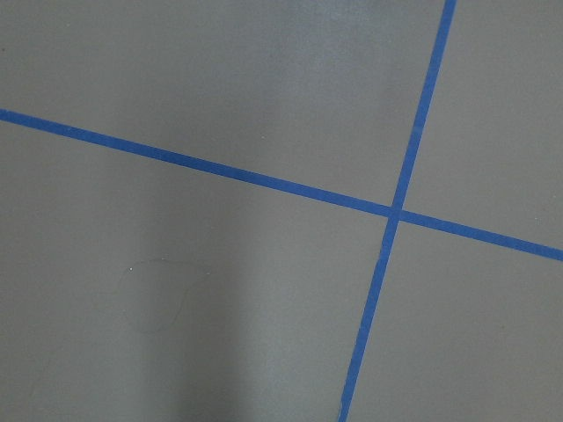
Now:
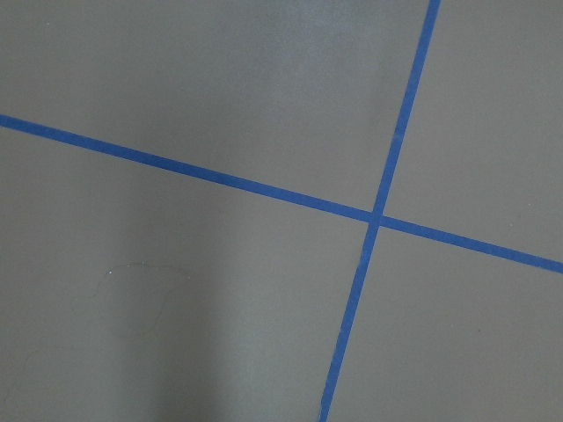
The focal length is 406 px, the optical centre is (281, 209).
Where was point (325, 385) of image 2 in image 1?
[346, 382]
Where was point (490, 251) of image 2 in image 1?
[514, 246]
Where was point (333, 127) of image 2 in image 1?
[351, 121]
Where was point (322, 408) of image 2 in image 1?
[342, 405]
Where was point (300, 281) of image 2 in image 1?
[319, 277]
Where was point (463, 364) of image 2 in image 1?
[487, 361]
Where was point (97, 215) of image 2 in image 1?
[117, 212]
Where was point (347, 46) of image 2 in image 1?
[364, 39]
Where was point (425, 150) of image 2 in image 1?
[445, 143]
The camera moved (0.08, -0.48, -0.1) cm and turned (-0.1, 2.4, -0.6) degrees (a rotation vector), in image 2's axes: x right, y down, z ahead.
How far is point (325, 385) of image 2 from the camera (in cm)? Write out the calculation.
Match in image 1: (346, 382)
Lens distortion: small
Without the rotation = (346, 382) rotated by (0.1, -2.4, 0.6) degrees = (327, 381)
Parallax in y = 381 - 385 = -4 px, too small to triangulate
Estimated depth ≈ 38.5 cm
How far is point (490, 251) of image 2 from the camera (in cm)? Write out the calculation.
Match in image 1: (514, 246)
Lens distortion: small
Without the rotation = (514, 246) rotated by (0.1, -2.4, 0.6) degrees = (491, 247)
Parallax in y = 247 - 251 = -4 px, too small to triangulate
Estimated depth ≈ 38.8 cm
